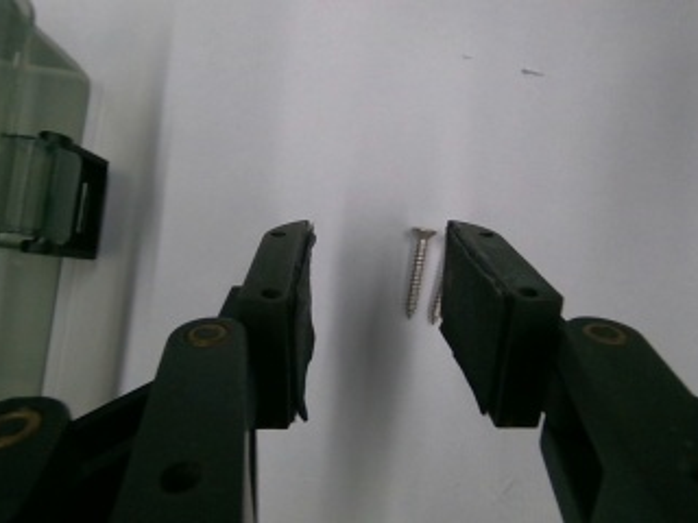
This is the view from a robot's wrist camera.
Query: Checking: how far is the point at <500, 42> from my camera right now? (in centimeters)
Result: 13.7
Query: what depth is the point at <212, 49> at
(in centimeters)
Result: 13.3
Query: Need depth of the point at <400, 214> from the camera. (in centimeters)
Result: 13.2
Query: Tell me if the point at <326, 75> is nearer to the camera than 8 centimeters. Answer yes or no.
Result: no
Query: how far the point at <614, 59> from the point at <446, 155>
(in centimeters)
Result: 5.8
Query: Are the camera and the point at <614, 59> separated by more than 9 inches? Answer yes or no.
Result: no
